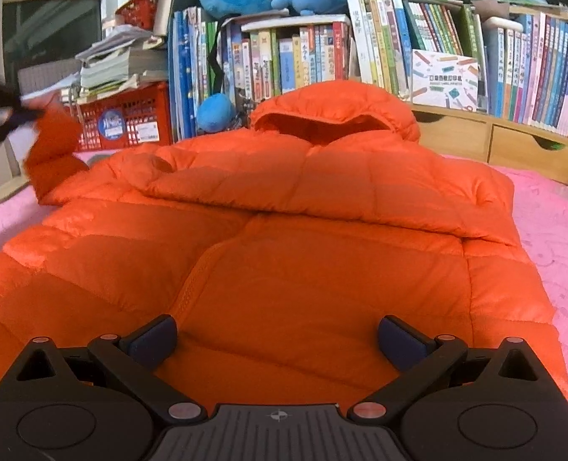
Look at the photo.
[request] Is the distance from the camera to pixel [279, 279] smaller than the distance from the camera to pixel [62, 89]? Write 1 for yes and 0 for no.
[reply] 1
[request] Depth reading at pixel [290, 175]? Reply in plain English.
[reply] The z-distance from the camera to pixel [290, 175] is 0.289 m.
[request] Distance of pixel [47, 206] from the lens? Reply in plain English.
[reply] Pixel [47, 206] appears at a camera distance of 0.349 m.
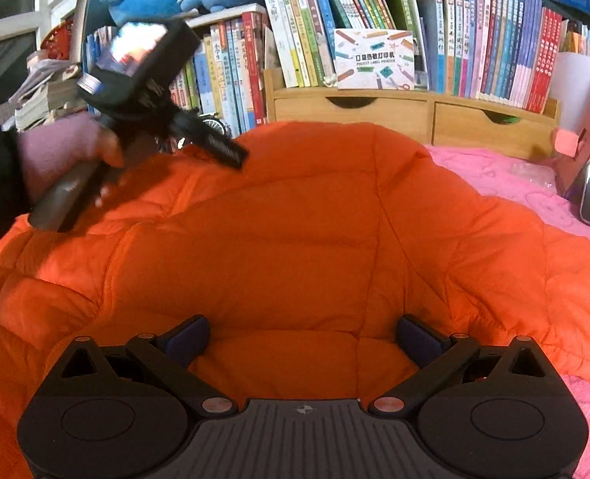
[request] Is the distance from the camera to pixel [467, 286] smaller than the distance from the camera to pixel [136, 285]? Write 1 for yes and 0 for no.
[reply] 1
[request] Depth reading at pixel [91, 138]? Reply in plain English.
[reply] The z-distance from the camera to pixel [91, 138] is 0.139 m.
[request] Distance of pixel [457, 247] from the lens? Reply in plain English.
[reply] Pixel [457, 247] appears at a camera distance of 0.146 m.
